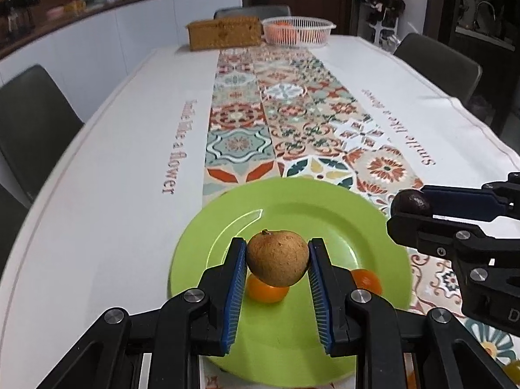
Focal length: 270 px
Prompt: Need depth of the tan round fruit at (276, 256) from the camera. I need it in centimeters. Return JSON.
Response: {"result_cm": 10.2}

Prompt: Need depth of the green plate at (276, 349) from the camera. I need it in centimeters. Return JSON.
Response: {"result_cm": 17.7}

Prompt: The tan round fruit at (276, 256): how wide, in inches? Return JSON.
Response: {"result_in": 1.0}

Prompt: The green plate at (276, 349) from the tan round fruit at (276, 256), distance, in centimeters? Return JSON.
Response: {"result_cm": 12.6}

